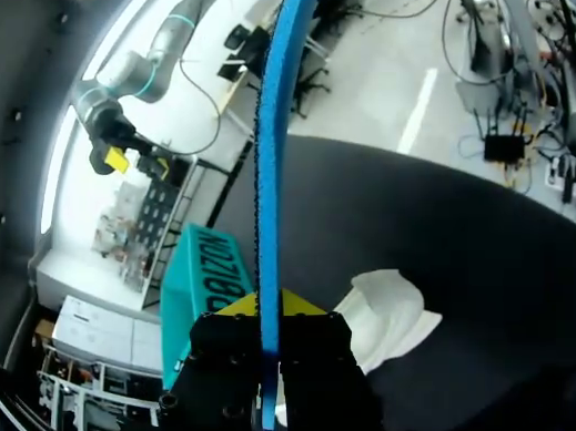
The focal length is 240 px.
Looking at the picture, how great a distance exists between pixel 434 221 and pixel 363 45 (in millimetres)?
2395

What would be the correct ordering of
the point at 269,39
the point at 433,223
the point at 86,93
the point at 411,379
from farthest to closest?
the point at 269,39
the point at 86,93
the point at 433,223
the point at 411,379

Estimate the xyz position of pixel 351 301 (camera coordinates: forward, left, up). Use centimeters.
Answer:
(22.4, -6.6, -8.9)

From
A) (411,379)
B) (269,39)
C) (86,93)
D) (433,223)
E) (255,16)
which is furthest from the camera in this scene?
(255,16)

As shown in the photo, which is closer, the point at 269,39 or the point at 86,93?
the point at 86,93

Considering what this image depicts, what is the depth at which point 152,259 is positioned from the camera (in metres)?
2.755

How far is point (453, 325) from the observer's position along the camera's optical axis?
0.192 meters

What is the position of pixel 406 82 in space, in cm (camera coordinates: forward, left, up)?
(129.4, -85.0, 91.2)

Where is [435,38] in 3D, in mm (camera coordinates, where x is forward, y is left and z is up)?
(1114, -1152, 1306)

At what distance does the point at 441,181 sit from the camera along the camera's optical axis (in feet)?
0.869

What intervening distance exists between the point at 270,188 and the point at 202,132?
304.8 centimetres

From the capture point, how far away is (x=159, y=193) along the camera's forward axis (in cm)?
243.6

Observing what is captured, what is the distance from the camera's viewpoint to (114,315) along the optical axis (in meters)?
2.352

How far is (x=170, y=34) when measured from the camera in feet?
1.395

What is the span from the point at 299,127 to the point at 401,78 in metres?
1.200

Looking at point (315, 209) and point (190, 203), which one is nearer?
point (315, 209)

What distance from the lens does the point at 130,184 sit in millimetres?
2326

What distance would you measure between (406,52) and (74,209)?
14.055ft

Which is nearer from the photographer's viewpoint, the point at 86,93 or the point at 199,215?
the point at 86,93

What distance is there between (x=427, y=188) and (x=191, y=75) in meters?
3.040

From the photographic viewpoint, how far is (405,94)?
1.283m

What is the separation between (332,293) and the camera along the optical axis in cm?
35.6

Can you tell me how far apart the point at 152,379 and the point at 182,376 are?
325.7 cm
